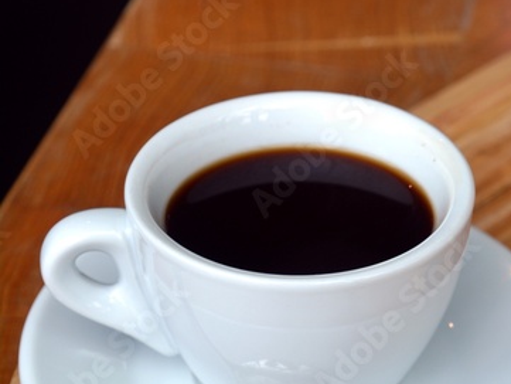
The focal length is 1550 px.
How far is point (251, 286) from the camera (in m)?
0.36
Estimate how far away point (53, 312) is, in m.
0.42
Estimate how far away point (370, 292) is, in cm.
36.7
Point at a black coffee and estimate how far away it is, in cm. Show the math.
Position in the image: (299, 211)
Edges: (166, 211), (432, 211)
Span in the image = 432 - 166 = 266 px
Physical span ≈ 7.0 cm
Depth = focal length * physical span / span in the image = 1550 * 7.0 / 266 = 40.8 cm
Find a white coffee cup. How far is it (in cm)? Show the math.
Position in the image: (258, 309)
Edges: (46, 275), (462, 254)
Span in the image = sqrt((462 - 46)^2 + (275 - 254)^2) = 417 px
Physical span ≈ 10.6 cm
Depth = focal length * physical span / span in the image = 1550 * 10.6 / 417 = 39.4 cm
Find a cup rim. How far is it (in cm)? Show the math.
Position in the image: (292, 281)
Edges: (125, 187), (473, 201)
Span in the image = sqrt((473 - 125)^2 + (201 - 187)^2) = 348 px
Physical span ≈ 8.6 cm
Depth = focal length * physical span / span in the image = 1550 * 8.6 / 348 = 38.3 cm
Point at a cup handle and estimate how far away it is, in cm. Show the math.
Position in the image: (94, 292)
Edges: (61, 221), (164, 354)
Span in the image = sqrt((164 - 61)^2 + (354 - 221)^2) = 168 px
Physical span ≈ 4.4 cm
Depth = focal length * physical span / span in the image = 1550 * 4.4 / 168 = 40.6 cm
